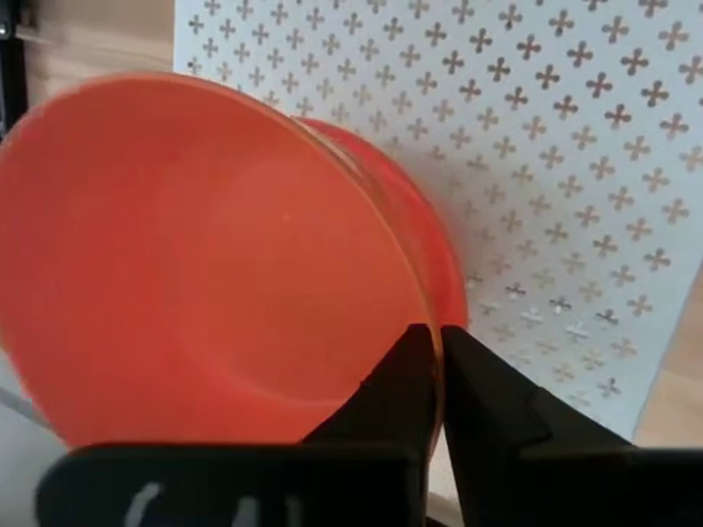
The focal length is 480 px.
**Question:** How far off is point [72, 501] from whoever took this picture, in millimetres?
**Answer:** 38 millimetres

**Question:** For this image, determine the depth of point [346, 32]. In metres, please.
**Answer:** 0.172 metres

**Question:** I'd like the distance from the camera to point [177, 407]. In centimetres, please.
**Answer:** 14.2 centimetres

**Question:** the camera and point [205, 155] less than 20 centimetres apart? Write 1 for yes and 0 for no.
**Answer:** 1

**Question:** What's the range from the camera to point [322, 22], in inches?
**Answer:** 6.9 inches

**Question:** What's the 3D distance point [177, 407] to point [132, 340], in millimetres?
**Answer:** 23 millimetres

